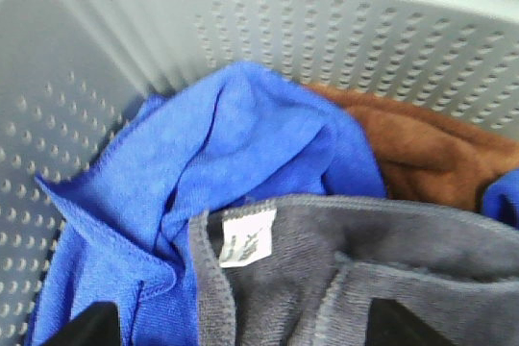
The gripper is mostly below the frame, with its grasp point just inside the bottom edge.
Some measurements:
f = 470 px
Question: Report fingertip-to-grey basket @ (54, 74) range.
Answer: Measured from the fingertips, the grey basket is 13.0 cm away.

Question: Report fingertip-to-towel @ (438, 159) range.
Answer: Measured from the fingertips, the towel @ (438, 159) is 16.9 cm away.

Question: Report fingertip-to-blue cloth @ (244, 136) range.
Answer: Measured from the fingertips, the blue cloth @ (244, 136) is 12.8 cm away.

